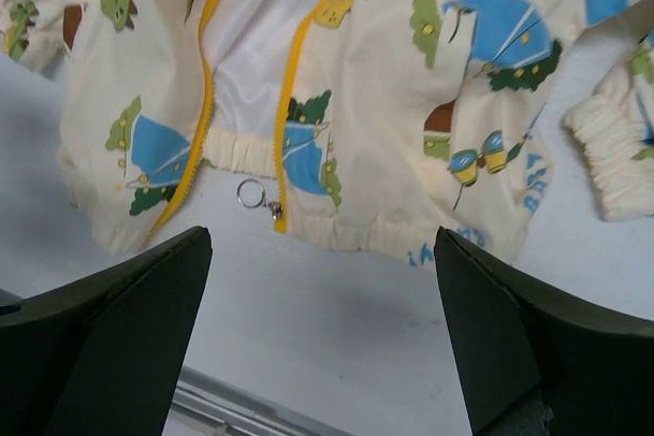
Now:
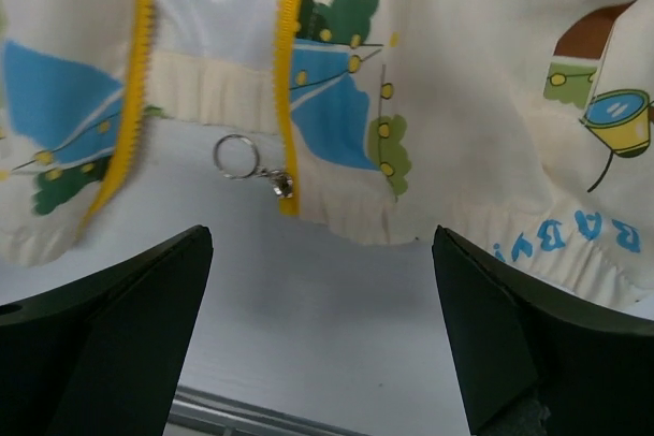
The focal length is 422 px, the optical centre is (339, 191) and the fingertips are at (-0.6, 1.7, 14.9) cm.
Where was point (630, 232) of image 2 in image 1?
[478, 234]
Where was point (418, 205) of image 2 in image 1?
[351, 216]
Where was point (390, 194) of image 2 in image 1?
[334, 207]
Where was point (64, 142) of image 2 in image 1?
[155, 171]
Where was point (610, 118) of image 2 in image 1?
[461, 166]
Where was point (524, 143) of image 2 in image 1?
[416, 182]
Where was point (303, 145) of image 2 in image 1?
[288, 181]
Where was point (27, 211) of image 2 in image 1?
[125, 212]
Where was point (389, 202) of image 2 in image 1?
[335, 215]
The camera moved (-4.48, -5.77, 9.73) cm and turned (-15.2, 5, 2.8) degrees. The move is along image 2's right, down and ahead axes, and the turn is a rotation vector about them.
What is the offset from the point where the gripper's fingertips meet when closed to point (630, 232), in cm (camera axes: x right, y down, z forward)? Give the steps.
In image 1: (478, 234)
Lens distortion: small
Without the rotation = (478, 234) rotated by (15.2, -5, -2.8) degrees = (438, 116)
Parallax in x = 438 − 630 = -192 px
Pixels from centre = 438 − 339 = 99 px
Depth = (focal length × move right − pixels from centre × move ahead) / parallax = (422 × (-4.48) − 99 × 9.73) / (-192) = (-1890.56 − 963.27) / (-192) = -2853.83 / (-192) = 14.9 cm
Right of the camera ≈ 10.5 cm
Down from the camera ≈ 1.5 cm
From the fingertips = (right, down, depth) − fingertips = (10.5, 1.5, 14.9) − (-0.6, 1.7, 14.9) = (11.1, -0.2, 0.0) cm
Between the fingers? no
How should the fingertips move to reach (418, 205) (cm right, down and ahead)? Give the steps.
In image 1: (351, 216)
Lens distortion: small
Without the rotation = (351, 216) rotated by (15.2, -5, -2.8) degrees = (312, 103)
Parallax in x = 312 − 418 = -106 px
Pixels from centre = 312 − 339 = -27 px
Depth = (focal length × move right − pixels from centre × move ahead) / parallax = (422 × (-4.48) − (-27) × 9.73) / (-106) = (-1890.56 − (-262.71)) / (-106) = -1627.85 / (-106) = 15.4 cm
Right of the camera = (x − centre x) × depth / focal length = (418 − 339) × 15.4 / 422 = 2.9 cm
Down from the camera = (y − centre y) × depth / focal length = (205 − 191) × 15.4 / 422 = 0.5 cm
From the fingertips = (right, down, depth) − fingertips = (2.9, 0.5, 15.4) − (-0.6, 1.7, 14.9) = (3.5, -1.2, 0.5) cm
Between the fingers? maybe
